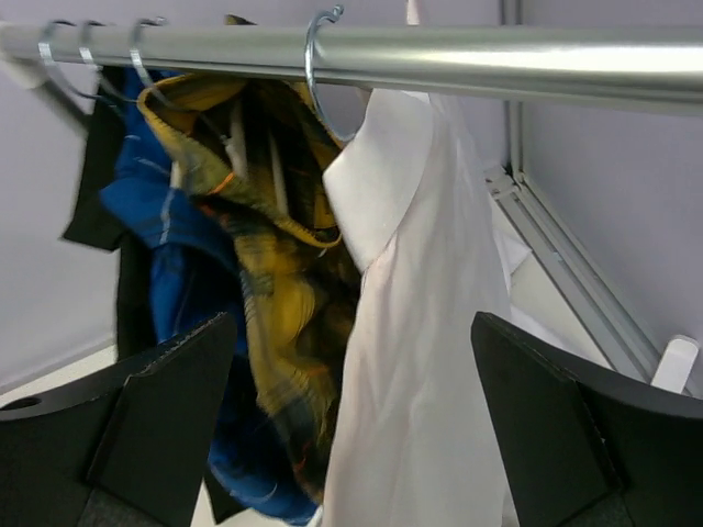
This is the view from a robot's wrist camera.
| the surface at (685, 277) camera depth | 46.6 cm |
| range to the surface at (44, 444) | 6.1 cm |
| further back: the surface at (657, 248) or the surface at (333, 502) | The surface at (657, 248) |
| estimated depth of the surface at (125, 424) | 8.2 cm |
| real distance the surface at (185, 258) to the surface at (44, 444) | 18.7 cm |
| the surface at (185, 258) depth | 23.8 cm |
